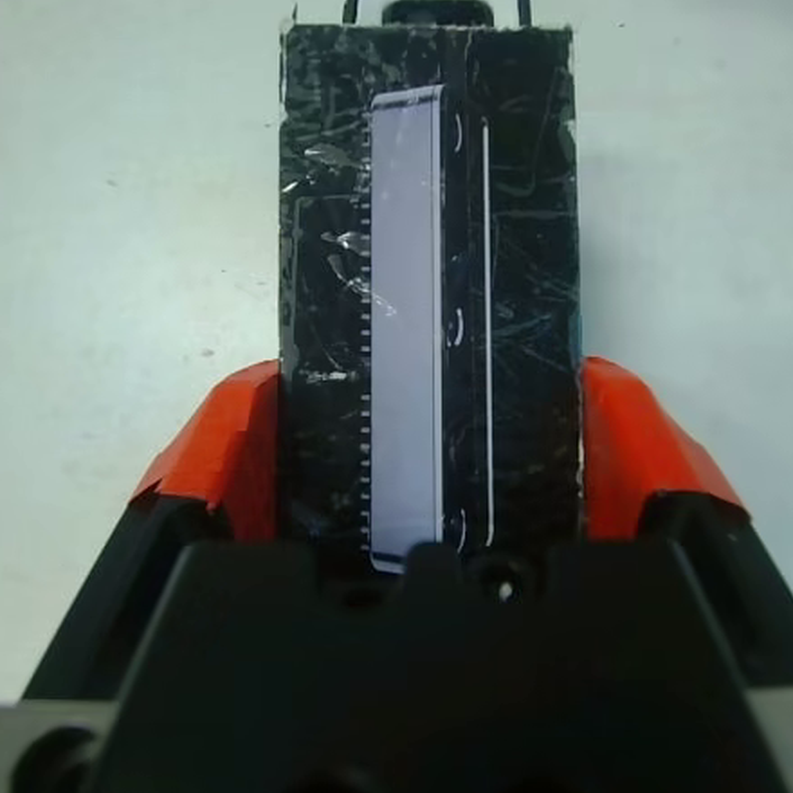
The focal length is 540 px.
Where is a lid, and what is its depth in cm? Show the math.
Position in the image: (428, 312)
Edge pixels: (282, 299), (579, 299)
Size in pixels = 579 - 282 = 297 px
Real size: about 6.1 cm
Depth = focal length * real size / size in pixels = 540 * 6.1 / 297 = 11.1 cm
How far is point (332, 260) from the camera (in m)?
0.112
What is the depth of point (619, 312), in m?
0.171
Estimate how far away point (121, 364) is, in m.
0.170
